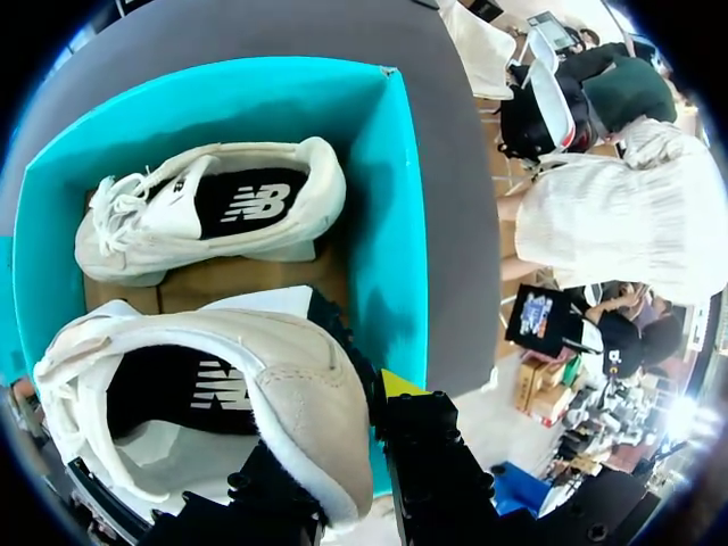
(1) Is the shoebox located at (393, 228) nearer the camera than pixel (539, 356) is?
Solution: yep
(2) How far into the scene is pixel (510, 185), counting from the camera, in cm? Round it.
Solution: 113 centimetres
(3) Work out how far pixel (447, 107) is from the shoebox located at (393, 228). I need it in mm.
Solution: 292 millimetres
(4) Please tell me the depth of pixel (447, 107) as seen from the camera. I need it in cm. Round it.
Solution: 28 centimetres
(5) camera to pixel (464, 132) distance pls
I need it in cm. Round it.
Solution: 29 centimetres
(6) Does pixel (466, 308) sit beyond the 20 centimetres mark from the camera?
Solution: yep
